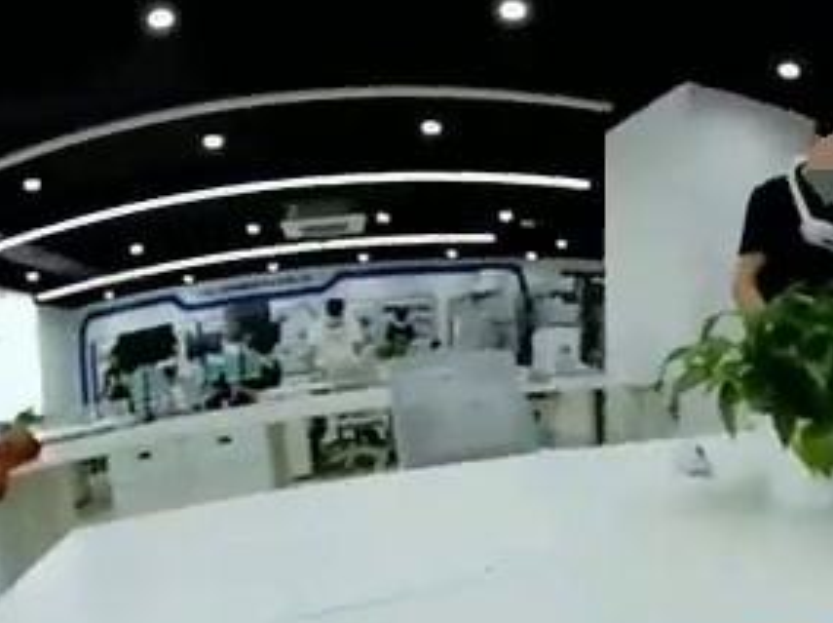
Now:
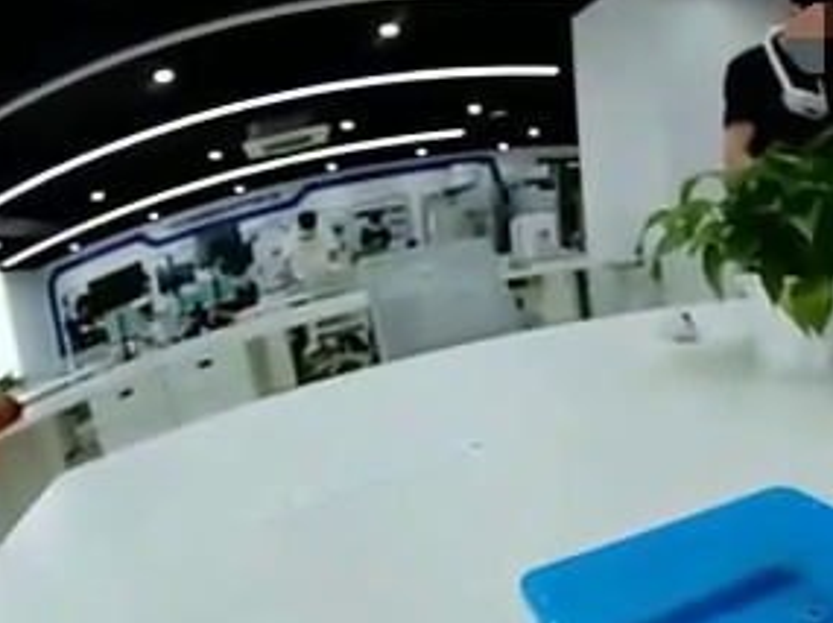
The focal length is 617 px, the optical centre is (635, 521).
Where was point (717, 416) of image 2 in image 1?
[724, 557]
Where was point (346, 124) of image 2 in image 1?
[382, 216]
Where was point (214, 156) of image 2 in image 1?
[252, 230]
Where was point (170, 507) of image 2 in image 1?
[185, 588]
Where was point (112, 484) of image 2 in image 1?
[125, 551]
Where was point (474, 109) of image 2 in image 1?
[506, 216]
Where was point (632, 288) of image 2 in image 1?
[648, 410]
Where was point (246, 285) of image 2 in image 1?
[271, 364]
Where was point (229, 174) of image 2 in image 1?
[265, 249]
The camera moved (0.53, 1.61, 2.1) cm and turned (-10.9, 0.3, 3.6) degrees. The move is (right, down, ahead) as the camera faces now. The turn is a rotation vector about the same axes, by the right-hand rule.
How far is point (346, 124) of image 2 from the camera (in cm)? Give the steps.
In image 1: (382, 216)
Lens distortion: too large to triangulate
Estimated depth ≈ 387.5 cm
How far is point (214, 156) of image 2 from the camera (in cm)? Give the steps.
In image 1: (252, 230)
Lens distortion: too large to triangulate
Estimated depth ≈ 350.8 cm
